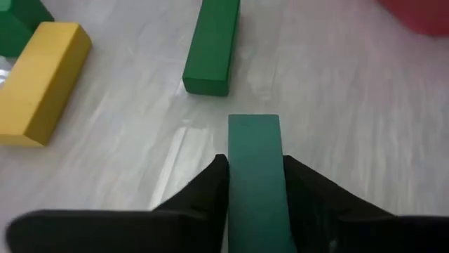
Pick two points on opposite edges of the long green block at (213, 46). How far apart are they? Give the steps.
Real size ≈ 2.3 cm
Endpoints: (191, 43), (233, 49)
Size in pixels = sqrt((233 - 191)^2 + (49 - 43)^2) = 42 px
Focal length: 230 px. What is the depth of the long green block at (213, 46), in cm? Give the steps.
Depth = focal length * real size / size in pixels = 230 * 2.3 / 42 = 12.6 cm
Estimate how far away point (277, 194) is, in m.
0.086
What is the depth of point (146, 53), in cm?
13.6
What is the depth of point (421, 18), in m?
0.141
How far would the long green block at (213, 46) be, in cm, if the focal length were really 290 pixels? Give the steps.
Depth = focal length * real size / size in pixels = 290 * 2.3 / 42 = 15.9 cm
